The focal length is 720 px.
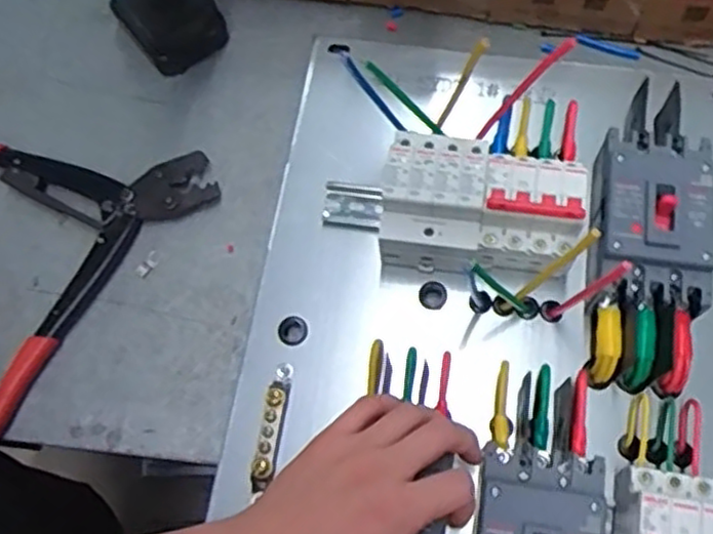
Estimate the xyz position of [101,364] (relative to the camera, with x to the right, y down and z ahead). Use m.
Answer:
(-0.195, 0.075, 0.562)

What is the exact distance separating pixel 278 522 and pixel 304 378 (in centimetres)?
14.8

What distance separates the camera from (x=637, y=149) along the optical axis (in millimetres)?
522

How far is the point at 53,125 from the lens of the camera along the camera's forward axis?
0.61m

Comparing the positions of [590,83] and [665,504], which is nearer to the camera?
[665,504]

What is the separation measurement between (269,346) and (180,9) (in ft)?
0.96

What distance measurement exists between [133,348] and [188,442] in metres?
0.09

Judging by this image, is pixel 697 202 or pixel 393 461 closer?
pixel 393 461

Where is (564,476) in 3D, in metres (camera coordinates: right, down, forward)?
(0.131, 0.132, 0.452)

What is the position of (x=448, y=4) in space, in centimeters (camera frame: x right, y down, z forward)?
(8.2, -23.3, 63.9)

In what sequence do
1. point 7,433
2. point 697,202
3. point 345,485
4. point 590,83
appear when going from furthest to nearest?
point 590,83
point 7,433
point 697,202
point 345,485

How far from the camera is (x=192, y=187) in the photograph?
0.60m

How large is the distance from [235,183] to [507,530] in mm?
343

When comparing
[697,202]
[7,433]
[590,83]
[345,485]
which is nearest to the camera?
[345,485]

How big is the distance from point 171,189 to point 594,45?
39.1 cm

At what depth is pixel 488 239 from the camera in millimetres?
518

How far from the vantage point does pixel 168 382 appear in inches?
21.82

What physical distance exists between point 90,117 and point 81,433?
260mm

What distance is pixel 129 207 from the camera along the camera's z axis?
587 mm

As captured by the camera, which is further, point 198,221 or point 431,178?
point 198,221

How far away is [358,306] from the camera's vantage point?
0.56 meters

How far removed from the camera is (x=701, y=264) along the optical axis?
1.588 ft

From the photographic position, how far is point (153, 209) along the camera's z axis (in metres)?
0.59
